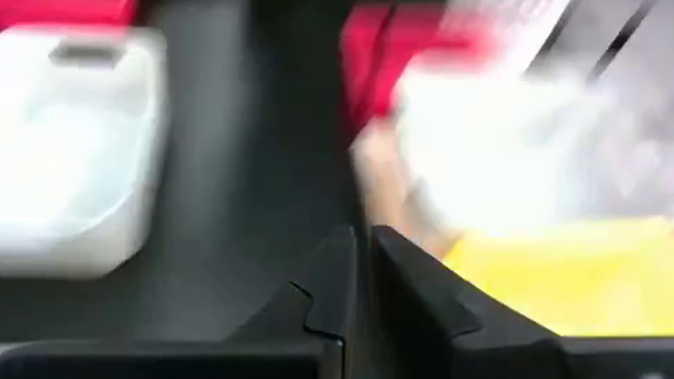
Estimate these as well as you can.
For this photo, is the spot at <259, 247> or the spot at <331, 159> closer to the camera?
[a] the spot at <331, 159>
[b] the spot at <259, 247>

b

I want to know how far the spot at <343, 298> is from the camera.
[a] 4.0 centimeters
[b] 12.5 centimeters
[c] 22.0 centimeters
[d] 7.1 centimeters

d

How far away from the viewer does the spot at <288, 91> sit?
[a] 48.6 centimeters
[b] 88.9 centimeters

a

